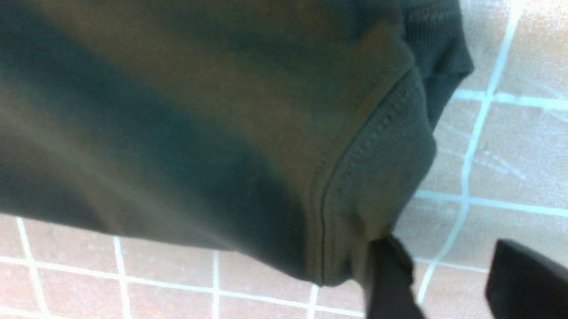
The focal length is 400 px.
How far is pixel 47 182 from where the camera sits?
171mm

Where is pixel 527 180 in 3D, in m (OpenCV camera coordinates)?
(0.086, 0.005, 0.148)

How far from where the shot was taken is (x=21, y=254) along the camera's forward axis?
0.659ft

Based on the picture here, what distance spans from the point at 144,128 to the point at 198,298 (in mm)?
96

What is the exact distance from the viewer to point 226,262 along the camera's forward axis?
0.186 metres

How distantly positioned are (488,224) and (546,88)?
56 millimetres

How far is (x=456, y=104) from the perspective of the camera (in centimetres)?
13.8

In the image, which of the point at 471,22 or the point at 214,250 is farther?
the point at 214,250

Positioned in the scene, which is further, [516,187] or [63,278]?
[63,278]

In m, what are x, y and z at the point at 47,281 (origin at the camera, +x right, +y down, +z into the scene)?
(-0.126, 0.059, 0.208)

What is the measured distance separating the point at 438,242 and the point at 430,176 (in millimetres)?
32

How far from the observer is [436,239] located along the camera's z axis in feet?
0.543

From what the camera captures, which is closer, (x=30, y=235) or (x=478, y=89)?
(x=478, y=89)

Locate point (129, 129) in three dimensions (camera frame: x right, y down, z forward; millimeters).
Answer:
(-58, -13, 144)

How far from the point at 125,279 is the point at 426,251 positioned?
5.63 inches

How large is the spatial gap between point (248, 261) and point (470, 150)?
104mm

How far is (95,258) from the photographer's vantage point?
0.642 feet

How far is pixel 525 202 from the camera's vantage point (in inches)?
5.98

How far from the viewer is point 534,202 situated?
0.495 feet

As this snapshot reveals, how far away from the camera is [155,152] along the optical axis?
14.6 centimetres

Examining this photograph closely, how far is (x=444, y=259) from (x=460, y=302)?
2.5 centimetres
